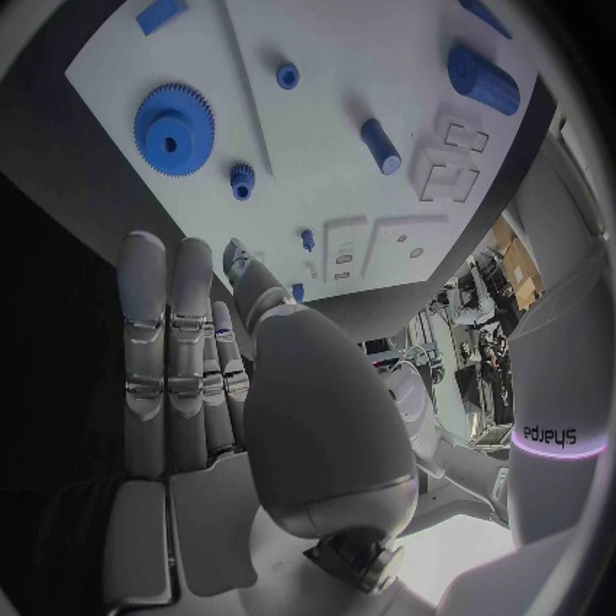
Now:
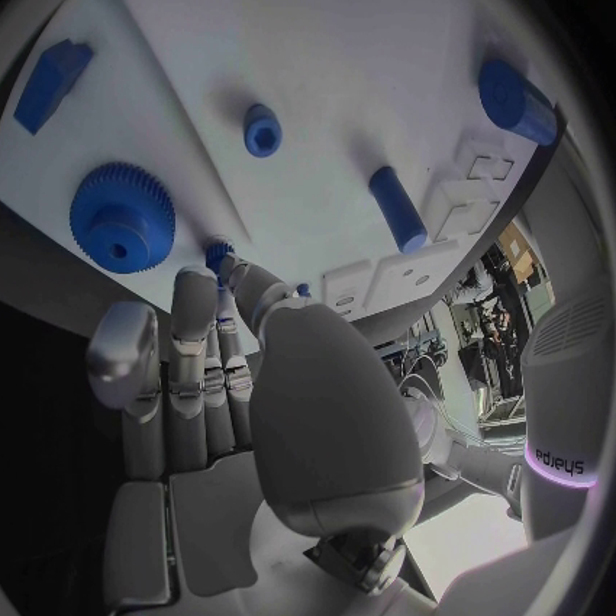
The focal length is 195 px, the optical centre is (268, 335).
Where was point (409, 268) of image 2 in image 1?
[403, 234]
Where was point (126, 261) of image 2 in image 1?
[174, 156]
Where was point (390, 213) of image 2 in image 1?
[374, 145]
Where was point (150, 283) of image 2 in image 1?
[178, 198]
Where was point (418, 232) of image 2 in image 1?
[393, 154]
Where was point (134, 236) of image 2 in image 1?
[185, 133]
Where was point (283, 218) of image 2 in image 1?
[295, 149]
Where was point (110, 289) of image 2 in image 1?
[141, 200]
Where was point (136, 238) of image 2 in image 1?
[187, 136]
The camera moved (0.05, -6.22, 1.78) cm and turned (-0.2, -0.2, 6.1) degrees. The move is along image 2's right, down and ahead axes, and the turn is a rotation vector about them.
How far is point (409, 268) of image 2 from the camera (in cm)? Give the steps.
Same point in image 1: (403, 234)
Lens distortion: too large to triangulate
Estimated depth: about 18.4 cm
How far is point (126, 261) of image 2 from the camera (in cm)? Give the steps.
Same point in image 1: (174, 156)
Lens distortion: too large to triangulate
Estimated depth: about 8.9 cm
